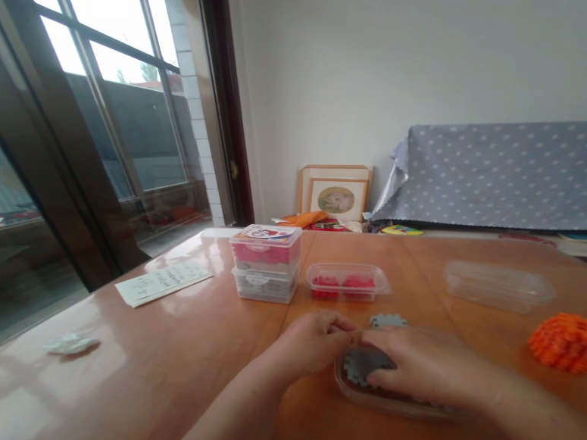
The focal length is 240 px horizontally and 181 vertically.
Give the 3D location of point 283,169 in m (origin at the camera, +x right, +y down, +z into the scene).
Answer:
(-0.072, -0.479, 1.759)

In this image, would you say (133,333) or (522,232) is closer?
(133,333)

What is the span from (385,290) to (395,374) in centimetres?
22.6

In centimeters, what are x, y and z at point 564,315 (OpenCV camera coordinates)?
(40.0, 18.7, 34.2)

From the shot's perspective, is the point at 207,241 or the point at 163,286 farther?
the point at 207,241

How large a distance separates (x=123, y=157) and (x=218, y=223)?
1577 millimetres

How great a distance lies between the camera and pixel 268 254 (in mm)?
450

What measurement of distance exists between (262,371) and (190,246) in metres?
0.653

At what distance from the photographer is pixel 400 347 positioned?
0.253 m

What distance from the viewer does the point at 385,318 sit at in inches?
16.08

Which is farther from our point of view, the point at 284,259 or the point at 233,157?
the point at 233,157

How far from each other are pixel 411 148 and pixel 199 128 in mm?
1182

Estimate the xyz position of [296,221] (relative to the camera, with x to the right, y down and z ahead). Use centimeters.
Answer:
(2.0, 1.5, 157.4)

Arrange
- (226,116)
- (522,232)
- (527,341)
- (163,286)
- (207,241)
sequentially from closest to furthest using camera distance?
(527,341) → (163,286) → (207,241) → (226,116) → (522,232)

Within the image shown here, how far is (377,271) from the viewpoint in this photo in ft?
1.697

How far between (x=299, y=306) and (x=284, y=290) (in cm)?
6.8

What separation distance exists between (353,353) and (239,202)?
1.400 m

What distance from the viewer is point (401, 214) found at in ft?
4.713

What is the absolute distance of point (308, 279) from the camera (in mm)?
513

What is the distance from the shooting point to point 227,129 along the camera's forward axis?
54.21 inches

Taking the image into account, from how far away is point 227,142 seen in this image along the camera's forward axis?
142.1cm

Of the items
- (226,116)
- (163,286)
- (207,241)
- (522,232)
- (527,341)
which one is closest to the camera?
(527,341)

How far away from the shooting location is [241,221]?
1.666 m
